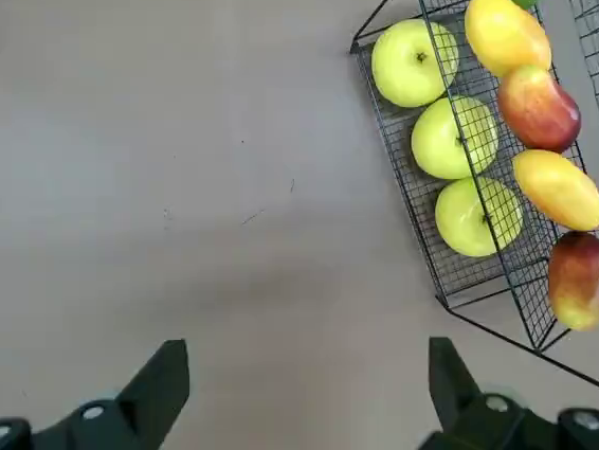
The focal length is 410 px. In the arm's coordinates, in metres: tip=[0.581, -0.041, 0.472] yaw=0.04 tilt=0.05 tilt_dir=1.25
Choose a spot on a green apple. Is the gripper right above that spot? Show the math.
Green apple: pixel (404, 64)
Going straight down, the gripper lands at: (324, 213)
Offset right in the image ≈ 0.101 m
Offset up in the image ≈ 0.194 m
Image right, in the arm's axes = (cos(yaw), sin(yaw)) = (cos(0.04), sin(0.04)) = (0.999, 0.040)
Image up, in the arm's axes = (-sin(yaw), cos(yaw)) = (-0.040, 0.999)
Move = offset right × image right + offset up × image up = 0.101 × (0.999, 0.040) + 0.194 × (-0.040, 0.999) = (0.093, 0.198) m
Target = tip + move = (0.581, -0.041) + (0.093, 0.198) = (0.674, 0.157) m
Length of the move = √(0.093² + 0.198²) = 0.219 m
Lined up (within 0.02 m)? 0.219 ≥ 0.02, so no
